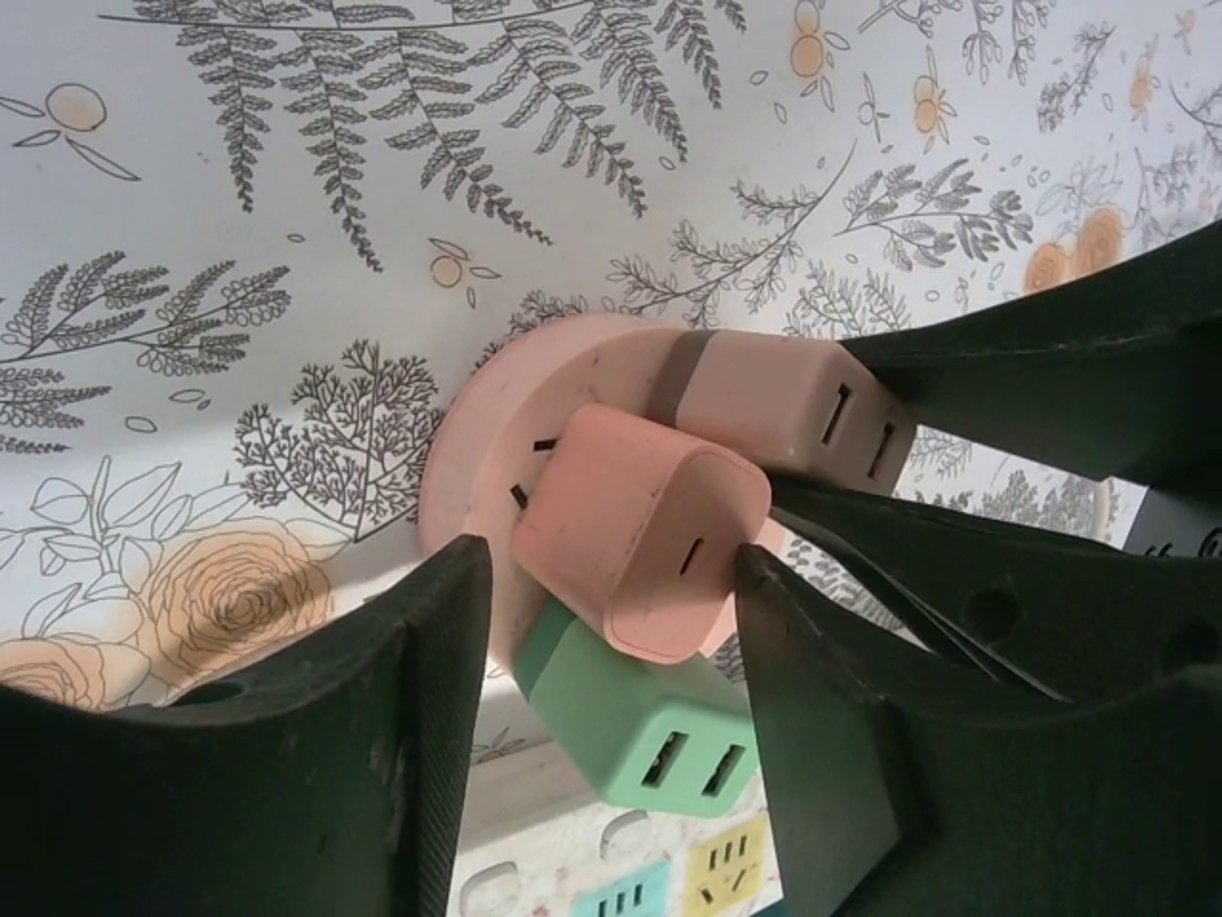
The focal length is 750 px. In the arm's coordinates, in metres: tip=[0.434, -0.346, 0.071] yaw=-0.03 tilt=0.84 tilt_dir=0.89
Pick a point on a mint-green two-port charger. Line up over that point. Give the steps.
Mint-green two-port charger: at (640, 736)
Where the gripper would land: (610, 554)
Gap right in the picture ≈ -0.003 m
Gap up in the picture ≈ -0.031 m
Picture right, in the arm's axes = (cos(yaw), sin(yaw)) = (cos(-0.03), sin(-0.03)) = (1.000, -0.030)
Picture up, in the arm's axes = (-sin(yaw), cos(yaw)) = (0.030, 1.000)
Move = gap right × picture right + gap up × picture up = -0.003 × (1.000, -0.030) + (-0.031) × (0.030, 1.000) = (-0.004, -0.031) m
Target = tip + move = (0.434, -0.346) + (-0.004, -0.031) = (0.430, -0.377) m
Distance to move = √((-0.004)² + (-0.031)²) = 0.031 m
Already lined up (within 0.02 m)? 0.031 ≥ 0.02, so no
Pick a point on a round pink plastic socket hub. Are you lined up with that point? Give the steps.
Round pink plastic socket hub: at (478, 411)
Where the gripper would land: (610, 554)
Gap right in the picture ≈ -0.009 m
Gap up in the picture ≈ 0.024 m
Picture right, in the arm's axes = (cos(yaw), sin(yaw)) = (cos(-0.03), sin(-0.03)) = (1.000, -0.030)
Picture up, in the arm's axes = (-sin(yaw), cos(yaw)) = (0.030, 1.000)
Move = gap right × picture right + gap up × picture up = -0.009 × (1.000, -0.030) + 0.024 × (0.030, 1.000) = (-0.008, 0.024) m
Target = tip + move = (0.434, -0.346) + (-0.008, 0.024) = (0.426, -0.322) m
Distance to move = √((-0.008)² + 0.024²) = 0.025 m
Lined up (within 0.02 m)? 0.025 ≥ 0.02, so no
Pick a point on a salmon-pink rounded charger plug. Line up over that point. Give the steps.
Salmon-pink rounded charger plug: at (640, 526)
Where the gripper would land: (610, 554)
Gap right in the picture ≈ -0.001 m
Gap up in the picture ≈ 0.009 m
Picture right, in the arm's axes = (cos(yaw), sin(yaw)) = (cos(-0.03), sin(-0.03)) = (1.000, -0.030)
Picture up, in the arm's axes = (-sin(yaw), cos(yaw)) = (0.030, 1.000)
Move = gap right × picture right + gap up × picture up = -0.001 × (1.000, -0.030) + 0.009 × (0.030, 1.000) = (-0.001, 0.009) m
Target = tip + move = (0.434, -0.346) + (-0.001, 0.009) = (0.433, -0.337) m
Distance to move = √((-0.001)² + 0.009²) = 0.009 m
Already lined up (within 0.02 m)? 0.009 < 0.02, so yes
